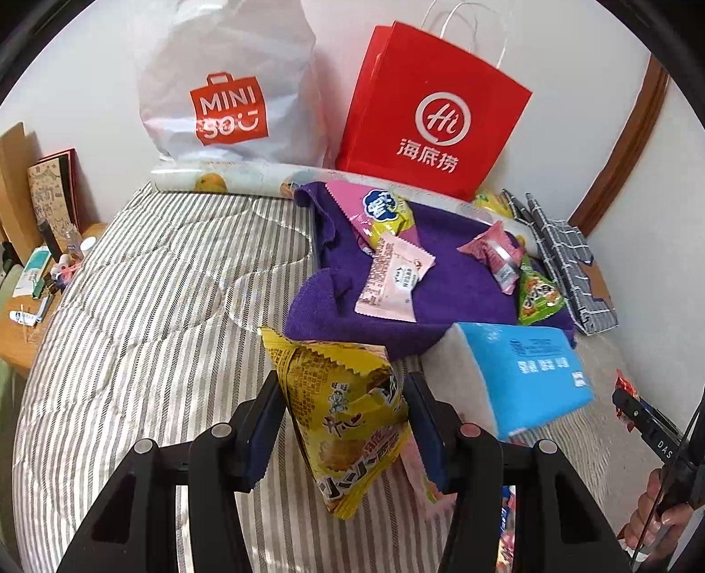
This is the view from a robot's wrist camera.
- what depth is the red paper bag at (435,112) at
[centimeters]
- Looks like 31.8 cm.
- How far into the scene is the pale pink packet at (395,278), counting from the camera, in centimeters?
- Close to 23.3 cm.
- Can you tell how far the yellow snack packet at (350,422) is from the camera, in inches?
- 3.4 in.
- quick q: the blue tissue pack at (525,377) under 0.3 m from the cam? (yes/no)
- yes
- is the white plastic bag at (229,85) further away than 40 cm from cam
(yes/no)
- no
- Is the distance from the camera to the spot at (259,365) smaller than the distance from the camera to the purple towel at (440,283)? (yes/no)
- yes
